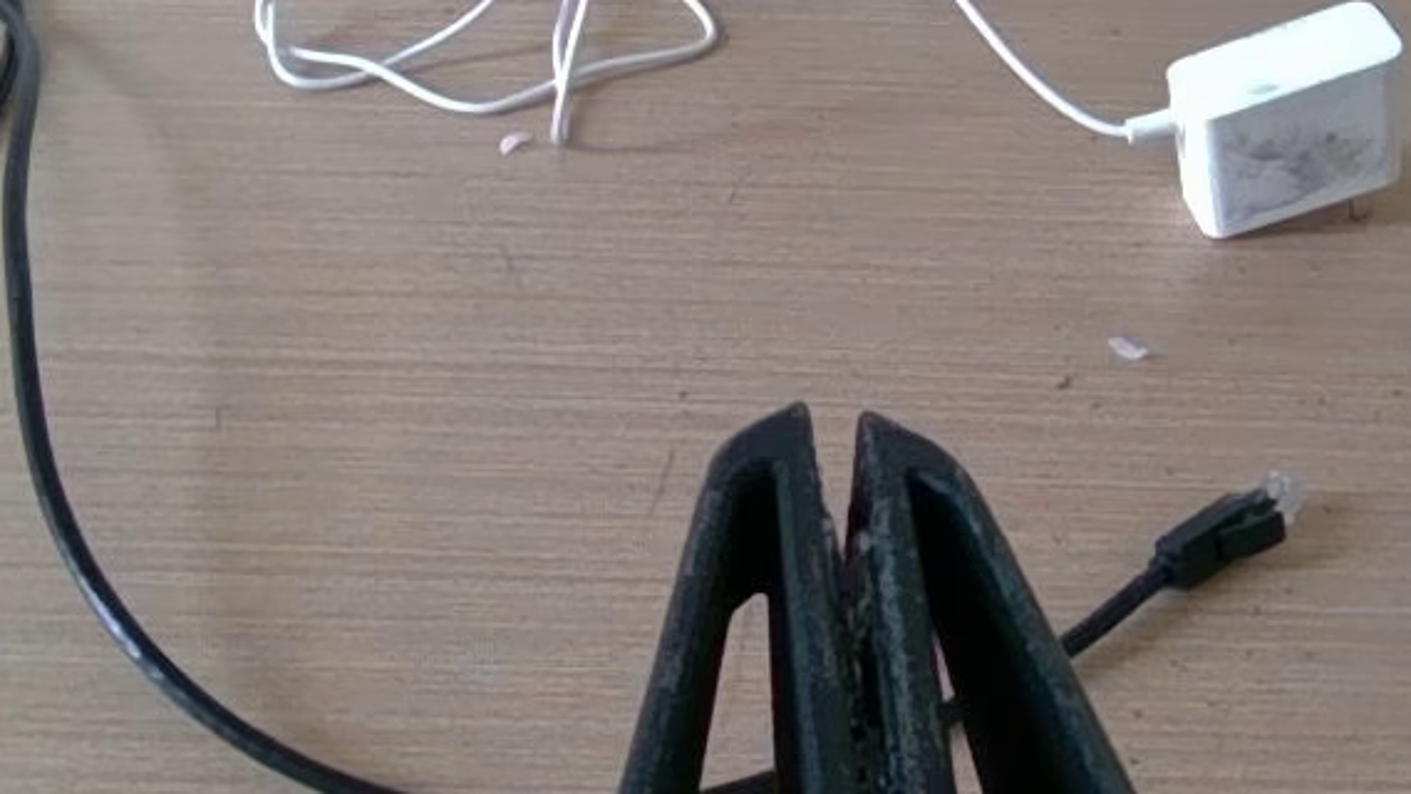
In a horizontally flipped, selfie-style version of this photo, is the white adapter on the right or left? left
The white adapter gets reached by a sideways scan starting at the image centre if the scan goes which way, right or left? right
